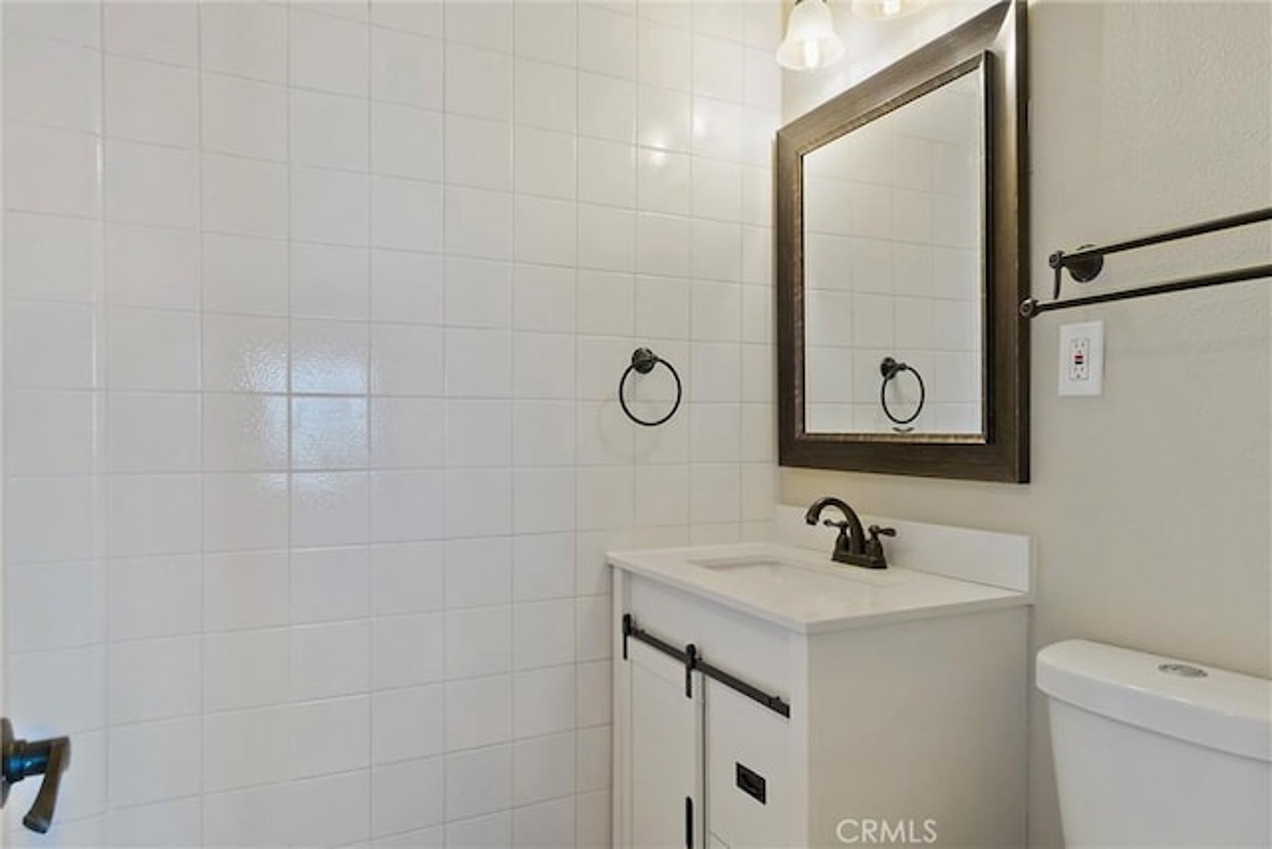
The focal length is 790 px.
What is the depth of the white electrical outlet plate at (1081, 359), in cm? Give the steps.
Opposite edges: (1081, 322), (1080, 396)
Physical span ≈ 12.2 cm
Apparent span = √((1081 − 1080)² + (396 − 322)²) = 74 px
Distance from the camera = focal length × physical span / apparent span = 790 × 12.2 / 74 = 130.2 cm
